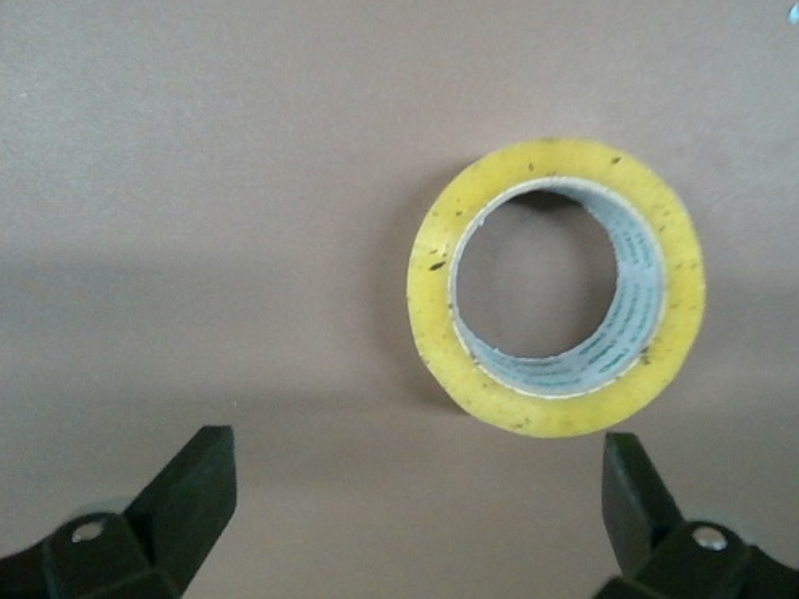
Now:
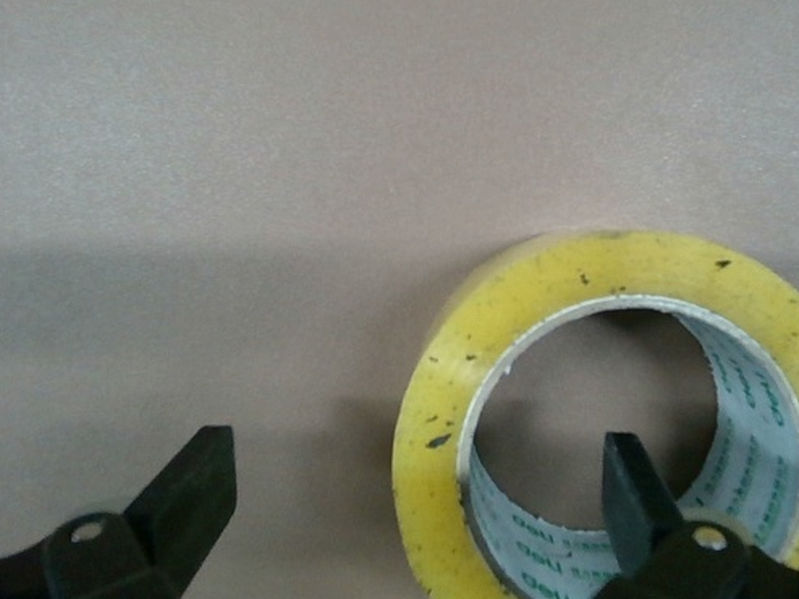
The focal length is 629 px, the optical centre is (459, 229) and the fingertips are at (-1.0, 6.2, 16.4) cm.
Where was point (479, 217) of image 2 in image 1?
[460, 139]
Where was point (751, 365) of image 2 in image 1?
[633, 229]
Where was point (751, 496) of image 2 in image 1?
[632, 319]
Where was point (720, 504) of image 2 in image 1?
[614, 331]
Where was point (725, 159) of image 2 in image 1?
[626, 105]
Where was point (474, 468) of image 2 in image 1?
[455, 297]
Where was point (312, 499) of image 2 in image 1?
[338, 332]
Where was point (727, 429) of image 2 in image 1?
[622, 287]
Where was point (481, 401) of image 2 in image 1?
[464, 243]
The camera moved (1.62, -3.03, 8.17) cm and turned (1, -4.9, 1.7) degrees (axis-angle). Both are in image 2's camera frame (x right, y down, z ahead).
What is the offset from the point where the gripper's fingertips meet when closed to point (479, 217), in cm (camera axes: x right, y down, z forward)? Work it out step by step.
In image 1: (460, 139)
Lens distortion: small
Without the rotation = (460, 139) rotated by (-1, 4.9, -1.7) degrees = (511, 149)
Disparity in y = 149 - 217 = -68 px
Pixels from centre = 149 - 229 = -80 px
Depth = (focal length * move down - pixels from centre * move ahead) / disparity = (629 * (-3.03) - (-80) * 8.17) / (-68) = (-1905.87 - (-653.6)) / (-68) = -1252.27 / (-68) = 18.4 cm
Right of the camera = (x - centre x) * depth / focal length = (479 - 459) * 18.4 / 629 = 0.6 cm
Down from the camera = (y - centre y) * depth / focal length = (217 - 229) * 18.4 / 629 = -0.4 cm
Offset = (right, down, depth) - fingertips = (0.6, -0.4, 18.4) - (-1.0, 6.2, 16.4) = (1.6, -6.6, 2.0) cm
If I closed now, would that point be between the fingertips? no
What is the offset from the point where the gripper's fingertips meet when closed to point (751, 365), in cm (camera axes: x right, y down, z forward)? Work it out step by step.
In image 1: (633, 229)
Lens distortion: small
Without the rotation = (633, 229) rotated by (-1, 4.9, -1.7) degrees = (693, 234)
Disparity in y = 234 - 365 = -131 px
Pixels from centre = 234 - 229 = 5 px
Depth = (focal length * move down - pixels from centre * move ahead) / disparity = (629 * (-3.03) - 5 * 8.17) / (-131) = (-1905.87 - 40.85) / (-131) = -1946.72 / (-131) = 14.9 cm
Right of the camera = (x - centre x) * depth / focal length = (751 - 459) * 14.9 / 629 = 6.9 cm
Down from the camera = (y - centre y) * depth / focal length = (365 - 229) * 14.9 / 629 = 3.2 cm
Offset = (right, down, depth) - fingertips = (6.9, 3.2, 14.9) - (-1.0, 6.2, 16.4) = (7.9, -3.0, -1.5) cm
If I closed now, would that point be between the fingertips? no
